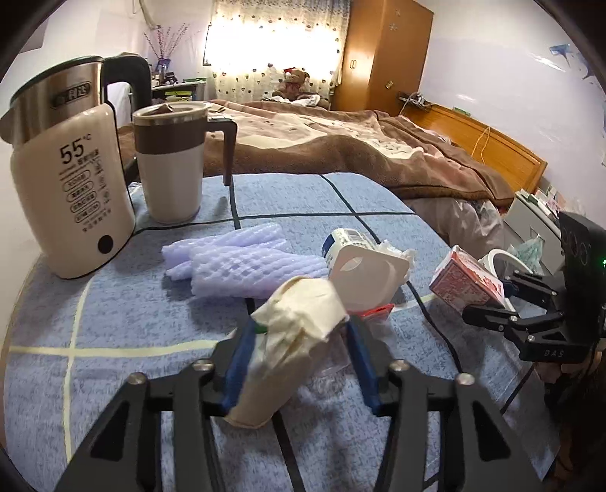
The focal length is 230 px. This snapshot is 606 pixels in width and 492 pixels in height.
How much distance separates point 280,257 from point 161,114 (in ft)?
0.584

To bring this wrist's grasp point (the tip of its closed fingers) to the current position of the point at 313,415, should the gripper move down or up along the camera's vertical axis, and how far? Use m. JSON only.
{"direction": "down", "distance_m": 0.066}

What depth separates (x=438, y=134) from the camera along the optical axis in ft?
4.392

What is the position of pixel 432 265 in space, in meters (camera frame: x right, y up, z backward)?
(0.167, -0.006, -0.259)

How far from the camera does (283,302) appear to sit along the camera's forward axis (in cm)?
11.1

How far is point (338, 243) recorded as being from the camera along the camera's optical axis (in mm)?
163

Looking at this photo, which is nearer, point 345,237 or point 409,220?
point 345,237

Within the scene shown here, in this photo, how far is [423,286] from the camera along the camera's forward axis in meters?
0.228

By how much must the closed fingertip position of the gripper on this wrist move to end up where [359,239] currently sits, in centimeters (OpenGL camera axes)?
(4.5, 5.0, -3.8)

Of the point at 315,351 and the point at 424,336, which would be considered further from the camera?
the point at 424,336

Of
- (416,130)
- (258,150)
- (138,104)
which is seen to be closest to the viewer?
(138,104)

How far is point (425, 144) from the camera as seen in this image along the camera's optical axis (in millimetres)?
1137

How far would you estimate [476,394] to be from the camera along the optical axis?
5.3cm

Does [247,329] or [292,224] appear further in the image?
[292,224]

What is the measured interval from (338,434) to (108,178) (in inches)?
11.56

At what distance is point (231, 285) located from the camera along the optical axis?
0.160 metres

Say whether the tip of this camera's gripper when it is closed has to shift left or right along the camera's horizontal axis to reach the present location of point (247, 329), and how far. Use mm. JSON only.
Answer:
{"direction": "left", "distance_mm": 23}

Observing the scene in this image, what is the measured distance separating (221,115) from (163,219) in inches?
45.10

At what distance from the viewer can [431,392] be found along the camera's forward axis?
6.3 centimetres

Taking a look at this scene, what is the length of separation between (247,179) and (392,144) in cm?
96.2

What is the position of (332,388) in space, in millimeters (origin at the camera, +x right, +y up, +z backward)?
(23, -88, -142)

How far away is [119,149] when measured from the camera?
0.182 meters

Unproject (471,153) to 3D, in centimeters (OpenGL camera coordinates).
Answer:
(118.8, 73.9, -115.4)

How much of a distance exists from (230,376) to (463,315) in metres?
0.184

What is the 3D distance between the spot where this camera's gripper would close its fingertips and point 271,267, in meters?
0.054

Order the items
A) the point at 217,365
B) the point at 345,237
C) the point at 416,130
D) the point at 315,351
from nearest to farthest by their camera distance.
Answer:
the point at 217,365 < the point at 315,351 < the point at 345,237 < the point at 416,130

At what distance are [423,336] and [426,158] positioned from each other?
3.159ft
